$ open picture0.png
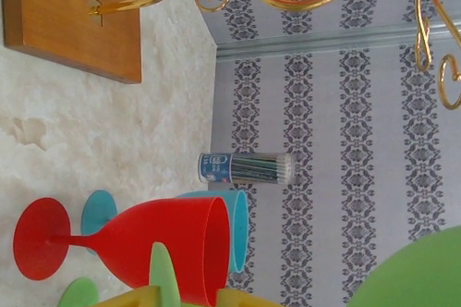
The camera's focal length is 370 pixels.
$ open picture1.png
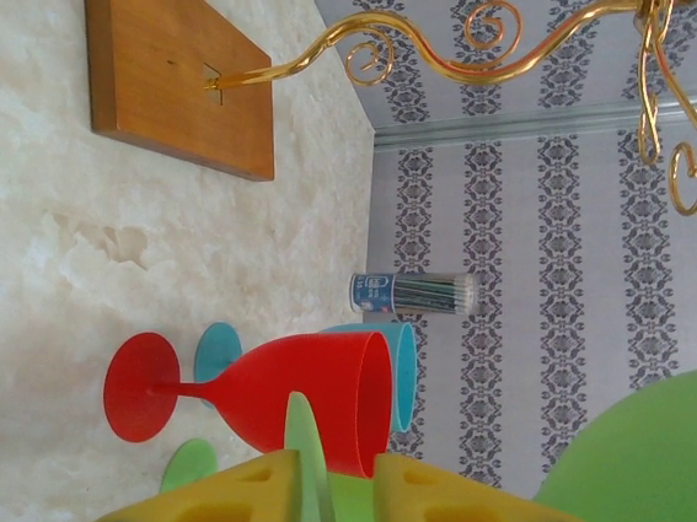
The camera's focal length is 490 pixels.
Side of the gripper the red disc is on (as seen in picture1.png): left
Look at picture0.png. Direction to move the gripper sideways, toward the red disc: left.
